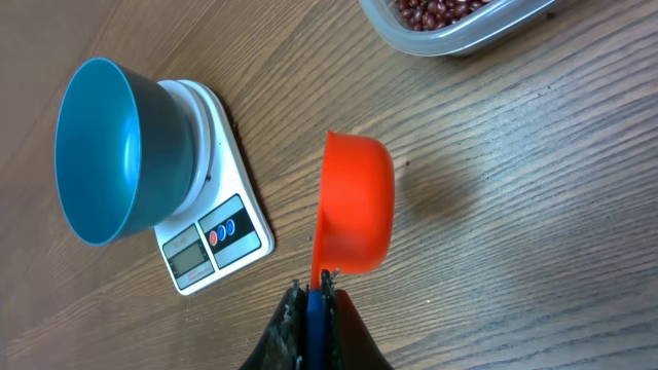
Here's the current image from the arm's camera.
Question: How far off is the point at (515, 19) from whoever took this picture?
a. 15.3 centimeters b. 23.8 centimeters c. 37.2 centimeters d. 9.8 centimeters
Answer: a.

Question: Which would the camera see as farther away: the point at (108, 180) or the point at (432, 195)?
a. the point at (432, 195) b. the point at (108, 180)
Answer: b.

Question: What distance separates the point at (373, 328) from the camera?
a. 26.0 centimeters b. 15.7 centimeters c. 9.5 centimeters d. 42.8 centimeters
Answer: a.

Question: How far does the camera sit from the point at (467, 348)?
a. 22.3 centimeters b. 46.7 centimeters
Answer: a.

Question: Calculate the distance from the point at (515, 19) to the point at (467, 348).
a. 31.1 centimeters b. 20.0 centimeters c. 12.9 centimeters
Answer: b.

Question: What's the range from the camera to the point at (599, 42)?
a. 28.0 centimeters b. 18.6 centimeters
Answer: b.

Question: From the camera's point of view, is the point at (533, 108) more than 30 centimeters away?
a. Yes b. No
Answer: b.

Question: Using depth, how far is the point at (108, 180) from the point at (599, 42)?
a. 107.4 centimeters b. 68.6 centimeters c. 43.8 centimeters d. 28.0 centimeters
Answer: c.

